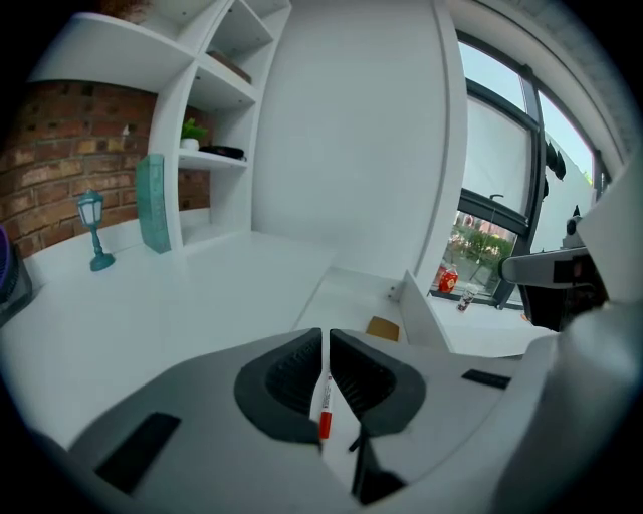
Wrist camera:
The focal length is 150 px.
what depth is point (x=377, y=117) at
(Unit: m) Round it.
approx. 0.46 m
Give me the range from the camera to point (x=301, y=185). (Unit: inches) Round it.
approx. 24 in
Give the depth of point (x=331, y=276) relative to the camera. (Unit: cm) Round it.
approx. 50 cm
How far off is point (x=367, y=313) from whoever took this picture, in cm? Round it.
approx. 40 cm
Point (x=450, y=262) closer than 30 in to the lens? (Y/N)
N
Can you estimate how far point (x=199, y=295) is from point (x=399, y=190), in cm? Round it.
approx. 69 cm
